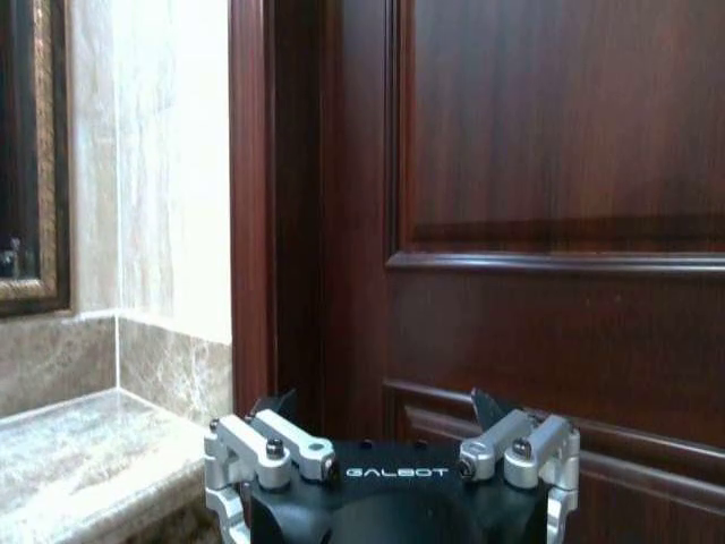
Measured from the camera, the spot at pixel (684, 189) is 336 millimetres away.
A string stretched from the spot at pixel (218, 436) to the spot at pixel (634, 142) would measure 414 millimetres.
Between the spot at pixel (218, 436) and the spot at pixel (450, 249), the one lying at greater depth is the spot at pixel (450, 249).
